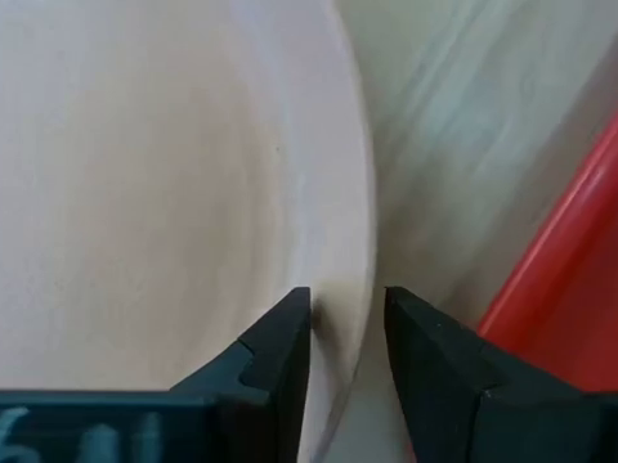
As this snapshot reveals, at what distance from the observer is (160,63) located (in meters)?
0.122

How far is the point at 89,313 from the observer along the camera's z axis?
12.4cm

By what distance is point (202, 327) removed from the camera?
12.3 cm

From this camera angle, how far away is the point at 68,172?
12.3 cm

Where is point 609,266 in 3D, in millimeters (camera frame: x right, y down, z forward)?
(86, 10, 117)

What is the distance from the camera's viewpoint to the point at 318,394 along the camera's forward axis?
0.108m

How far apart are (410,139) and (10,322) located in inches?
5.16

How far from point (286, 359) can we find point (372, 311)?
2.38 inches

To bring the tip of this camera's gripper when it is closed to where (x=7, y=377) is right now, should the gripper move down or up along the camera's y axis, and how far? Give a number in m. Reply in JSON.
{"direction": "down", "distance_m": 0.024}

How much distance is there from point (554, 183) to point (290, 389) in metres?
0.099

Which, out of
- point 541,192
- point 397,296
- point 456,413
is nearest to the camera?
point 456,413

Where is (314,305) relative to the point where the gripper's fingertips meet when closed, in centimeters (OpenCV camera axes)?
(-1.0, 0.0, 0.4)

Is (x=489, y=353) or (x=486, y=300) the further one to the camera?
(x=486, y=300)

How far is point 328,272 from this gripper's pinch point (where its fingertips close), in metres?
0.012

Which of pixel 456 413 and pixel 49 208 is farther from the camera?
pixel 49 208

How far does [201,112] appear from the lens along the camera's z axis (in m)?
0.121

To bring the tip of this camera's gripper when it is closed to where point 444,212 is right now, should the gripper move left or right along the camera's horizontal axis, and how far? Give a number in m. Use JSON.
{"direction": "right", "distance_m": 0.028}

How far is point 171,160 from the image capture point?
0.400 feet

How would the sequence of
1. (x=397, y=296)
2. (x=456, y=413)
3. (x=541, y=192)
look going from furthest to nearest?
1. (x=541, y=192)
2. (x=397, y=296)
3. (x=456, y=413)

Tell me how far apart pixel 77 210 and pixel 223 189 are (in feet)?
0.144

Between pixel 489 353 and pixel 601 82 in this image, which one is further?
pixel 601 82

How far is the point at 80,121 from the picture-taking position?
123 mm

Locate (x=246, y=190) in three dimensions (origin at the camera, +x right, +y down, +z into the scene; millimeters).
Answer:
(-18, -12, 121)

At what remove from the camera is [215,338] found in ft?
0.402

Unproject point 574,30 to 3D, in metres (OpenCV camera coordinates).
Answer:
(0.077, -0.058, 0.118)

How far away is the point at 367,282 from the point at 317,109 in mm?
49

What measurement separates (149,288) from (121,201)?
0.027 meters
